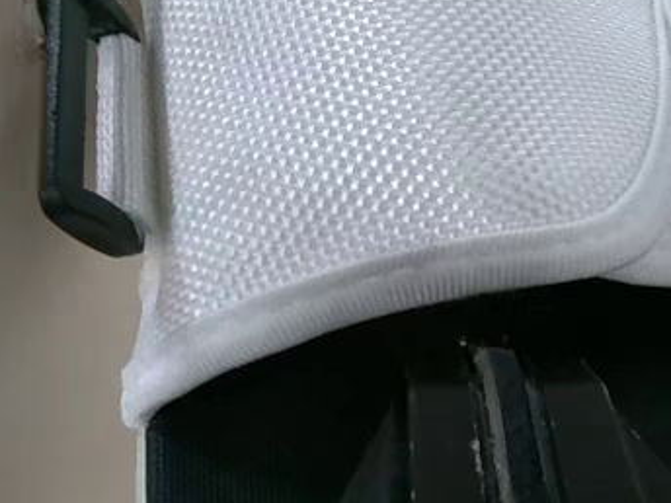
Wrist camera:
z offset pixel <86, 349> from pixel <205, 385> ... 0.034 m
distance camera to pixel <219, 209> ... 0.095 m
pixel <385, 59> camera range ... 0.096 m
